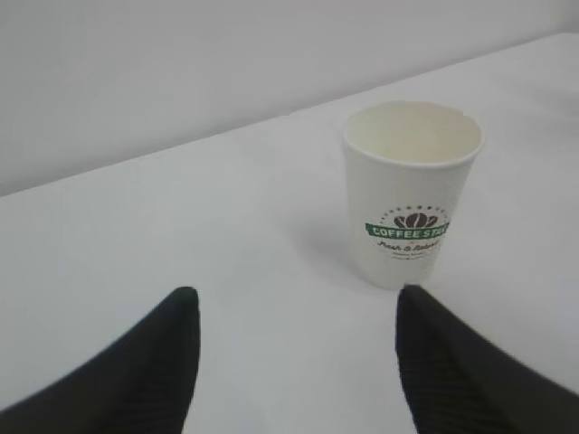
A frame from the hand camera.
0.4 metres: is the green logo farther than that from the camera? Yes or no? No
How much farther from the viewer is the point at (435, 44) than the point at (102, 389) (metres)? Just the number. 0.568
Tell me how far into the scene the point at (225, 231) sits, measured from the camera. Give it in metres. Just the number. 0.378
